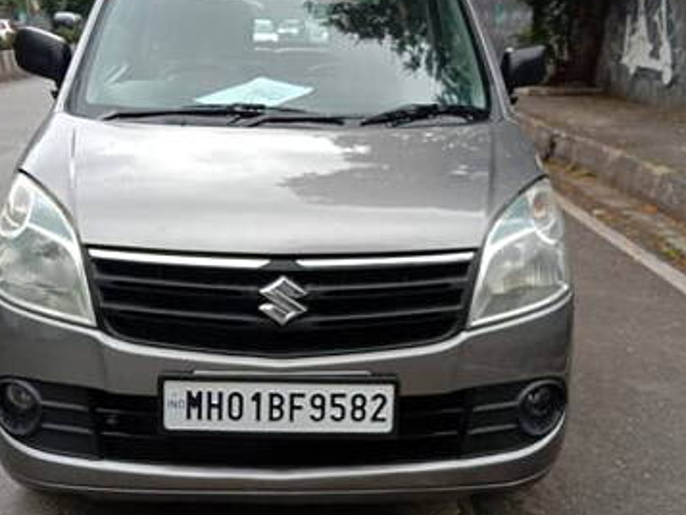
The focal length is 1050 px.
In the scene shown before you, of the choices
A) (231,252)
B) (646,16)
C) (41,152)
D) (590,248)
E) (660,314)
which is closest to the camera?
(231,252)

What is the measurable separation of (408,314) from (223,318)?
483 millimetres

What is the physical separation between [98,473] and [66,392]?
0.23m

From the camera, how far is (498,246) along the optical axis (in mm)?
2904

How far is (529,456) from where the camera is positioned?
9.64ft

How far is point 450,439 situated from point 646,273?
163 inches

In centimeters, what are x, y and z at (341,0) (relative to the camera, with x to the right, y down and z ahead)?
(-1, -101, 410)

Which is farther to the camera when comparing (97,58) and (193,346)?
(97,58)

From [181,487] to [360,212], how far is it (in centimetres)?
86

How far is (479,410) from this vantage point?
9.40ft

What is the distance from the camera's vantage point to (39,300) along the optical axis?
283cm

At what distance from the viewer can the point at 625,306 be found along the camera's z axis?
585 centimetres

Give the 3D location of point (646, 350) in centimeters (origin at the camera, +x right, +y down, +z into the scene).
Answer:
(145, 44, 508)

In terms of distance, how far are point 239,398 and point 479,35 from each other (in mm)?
1953

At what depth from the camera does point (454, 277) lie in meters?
2.81

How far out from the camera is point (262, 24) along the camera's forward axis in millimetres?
3958

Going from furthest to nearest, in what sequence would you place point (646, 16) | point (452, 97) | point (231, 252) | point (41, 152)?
point (646, 16)
point (452, 97)
point (41, 152)
point (231, 252)

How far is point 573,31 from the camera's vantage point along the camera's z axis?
19.1 meters

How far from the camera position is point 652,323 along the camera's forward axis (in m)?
5.54

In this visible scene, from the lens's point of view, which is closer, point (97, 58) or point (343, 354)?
point (343, 354)

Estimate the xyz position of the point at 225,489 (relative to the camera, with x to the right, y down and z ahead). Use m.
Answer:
(-0.31, 0.60, 2.75)

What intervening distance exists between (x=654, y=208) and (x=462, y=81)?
215 inches

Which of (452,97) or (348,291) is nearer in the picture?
(348,291)
